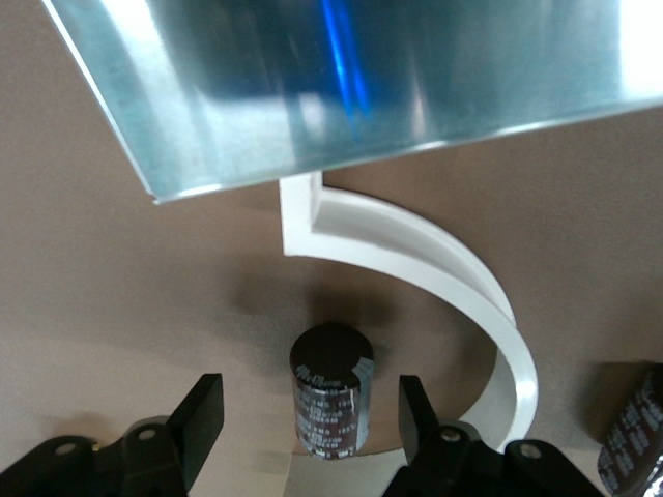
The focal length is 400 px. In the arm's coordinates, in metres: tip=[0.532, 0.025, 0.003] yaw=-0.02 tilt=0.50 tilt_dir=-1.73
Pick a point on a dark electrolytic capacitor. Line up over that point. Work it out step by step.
Dark electrolytic capacitor: at (333, 354)
Spot straight below the gripper: (309, 404)
Error right in the picture ≈ 0.011 m
Error up in the picture ≈ 0.034 m
Picture right, in the arm's axes = (cos(yaw), sin(yaw)) = (cos(-0.02), sin(-0.02)) = (1.000, -0.020)
Picture up, in the arm's axes = (-sin(yaw), cos(yaw)) = (0.020, 1.000)
Move = error right × picture right + error up × picture up = 0.011 × (1.000, -0.020) + 0.034 × (0.020, 1.000) = (0.012, 0.034) m
Target = tip + move = (0.532, 0.025) + (0.012, 0.034) = (0.544, 0.059) m
Length of the move = √(0.012² + 0.034²) = 0.036 m
Lined up before the move (within 0.02 m)? 0.036 ≥ 0.02, so no
